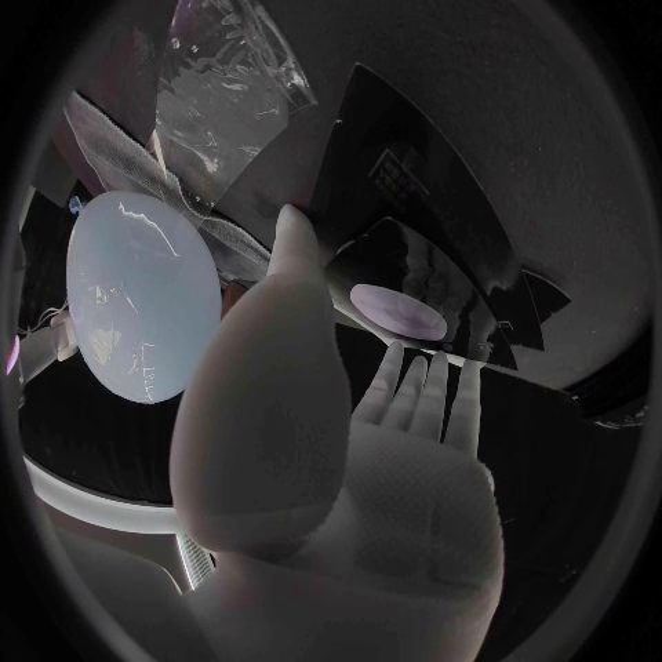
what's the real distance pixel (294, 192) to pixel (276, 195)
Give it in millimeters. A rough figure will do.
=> Roughly 15 millimeters.
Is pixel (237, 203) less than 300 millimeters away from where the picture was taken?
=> Yes.
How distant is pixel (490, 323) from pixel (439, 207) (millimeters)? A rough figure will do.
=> Roughly 79 millimeters.
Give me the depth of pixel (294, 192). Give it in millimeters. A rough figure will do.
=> Roughly 93 millimeters.
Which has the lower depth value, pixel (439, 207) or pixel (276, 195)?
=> Pixel (439, 207).
